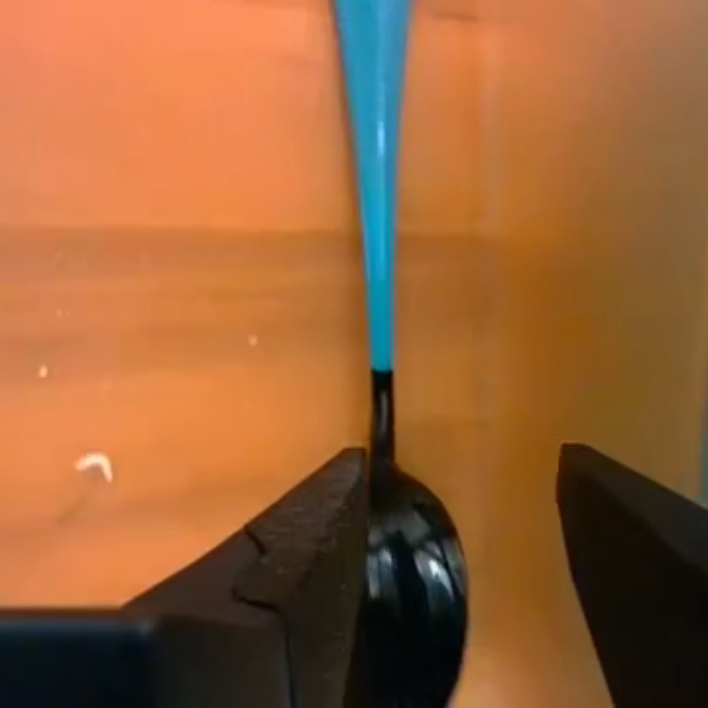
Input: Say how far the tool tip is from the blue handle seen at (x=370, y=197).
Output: 6.4cm.
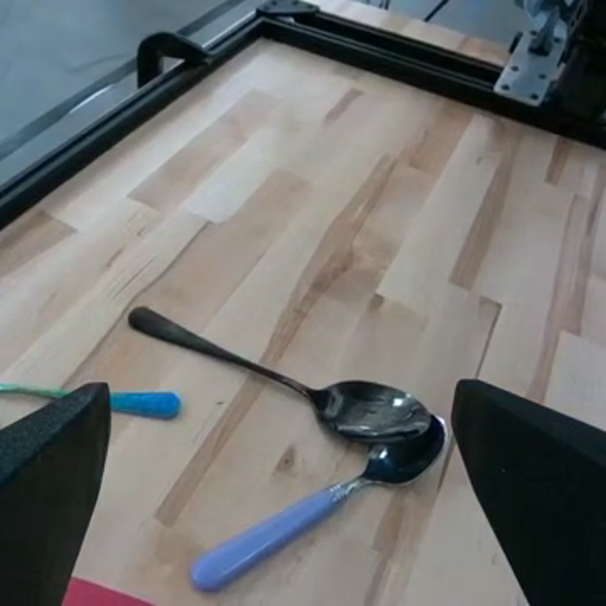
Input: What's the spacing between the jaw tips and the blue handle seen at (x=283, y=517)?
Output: 20.3cm.
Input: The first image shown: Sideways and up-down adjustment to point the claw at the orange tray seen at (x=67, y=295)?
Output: 7.8cm left, then 2.4cm up.
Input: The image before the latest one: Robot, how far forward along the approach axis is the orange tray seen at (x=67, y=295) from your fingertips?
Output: 2.7cm.
